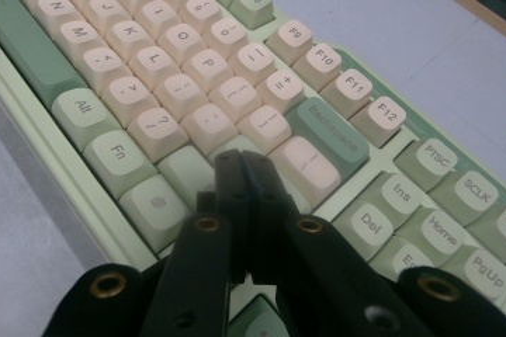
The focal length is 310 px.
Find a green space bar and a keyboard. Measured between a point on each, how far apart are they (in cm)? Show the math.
Green space bar: at (52, 77), depth ≈ 11.7 cm
Keyboard: at (141, 84), depth ≈ 12.3 cm
Offset across the image ≈ 3.3 cm
Depth offset = 12.3 − 11.7 = 0.6 cm
Total distance = √(offset across the image² + depth offset²) = √(3.3² + 0.6²) = 3.4 cm
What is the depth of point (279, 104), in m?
0.131
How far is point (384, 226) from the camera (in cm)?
11.2
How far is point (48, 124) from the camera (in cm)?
11.5
